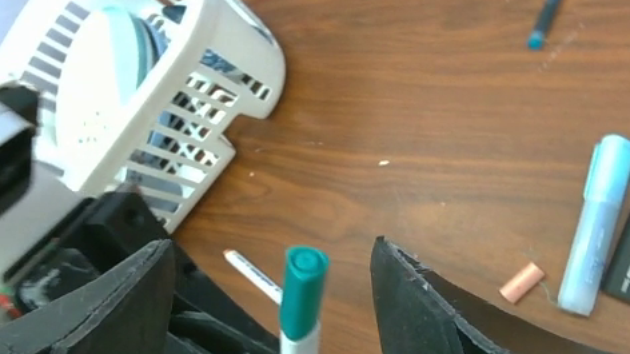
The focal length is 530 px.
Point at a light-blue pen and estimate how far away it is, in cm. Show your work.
Pixel: (613, 160)
Edge pixels: (574, 312), (619, 135)
Apparent span = sqrt((619 - 574)^2 + (312 - 135)^2) = 183 px
Real span: about 11.8 cm
Distance from the camera = focal length * real span / apparent span = 530 * 11.8 / 183 = 34.2 cm
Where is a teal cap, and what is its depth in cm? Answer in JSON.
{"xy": [307, 263], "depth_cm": 14.7}
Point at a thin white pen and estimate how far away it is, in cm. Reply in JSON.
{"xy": [251, 273], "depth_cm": 50.3}
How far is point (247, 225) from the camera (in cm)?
53.7
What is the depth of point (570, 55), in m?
0.39
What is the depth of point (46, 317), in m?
0.09
